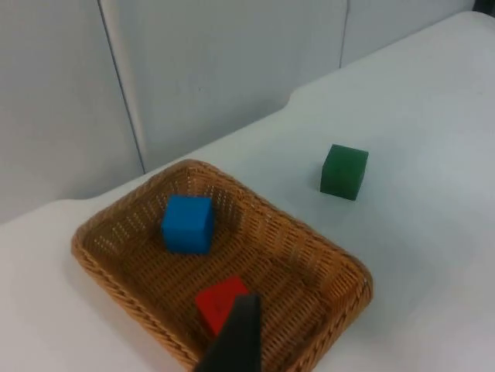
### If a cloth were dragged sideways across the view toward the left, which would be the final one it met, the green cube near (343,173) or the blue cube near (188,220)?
the blue cube

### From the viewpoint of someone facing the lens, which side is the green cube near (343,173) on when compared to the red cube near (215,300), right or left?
left

